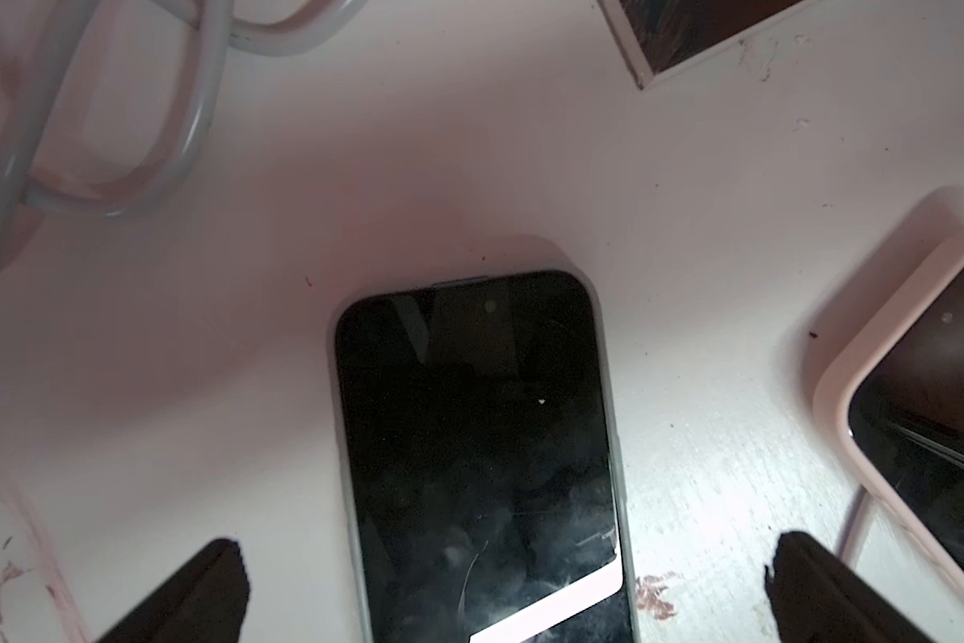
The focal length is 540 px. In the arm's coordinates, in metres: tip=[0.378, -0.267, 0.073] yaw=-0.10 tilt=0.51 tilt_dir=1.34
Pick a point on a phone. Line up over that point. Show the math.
Phone: at (474, 409)
Spot straight below the gripper: (494, 460)
Gap right in the image ≈ -0.005 m
Gap up in the image ≈ 0.014 m
Image right, in the arm's axes = (cos(yaw), sin(yaw)) = (cos(-0.10), sin(-0.10)) = (0.995, -0.100)
Image up, in the arm's axes = (-sin(yaw), cos(yaw)) = (0.100, 0.995)
Move = gap right * image right + gap up * image up = -0.005 * (0.995, -0.100) + 0.014 * (0.100, 0.995) = (-0.004, 0.014) m
Goal = tip + move = (0.378, -0.267) + (-0.004, 0.014) = (0.374, -0.253) m
Length of the move = sqrt((-0.004)^2 + 0.014^2) = 0.015 m
Lined up before the move (within 0.02 m)? 0.015 < 0.02, so yes
